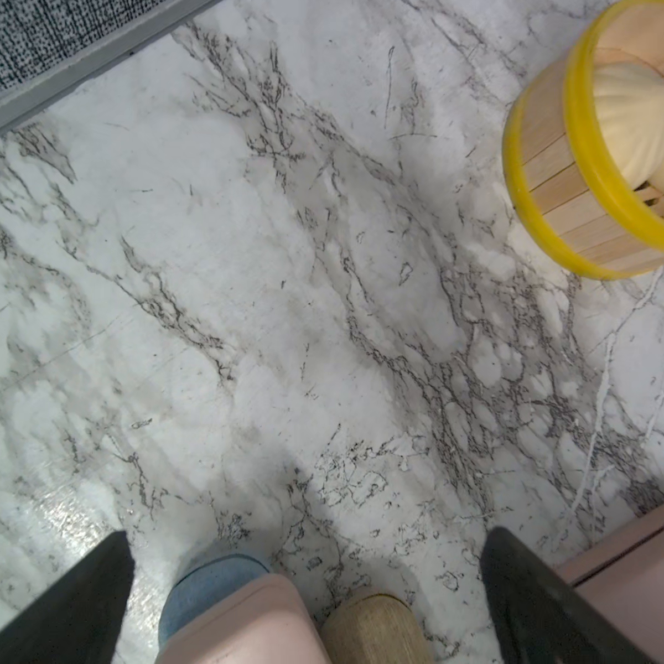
the blue case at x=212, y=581 offset from gripper (L/R): Left by 4.2 cm
forward end effector travel left to the blue case: 5.0 cm
wrist cam up-down from the tool axis to the blue case: Down by 9.3 cm
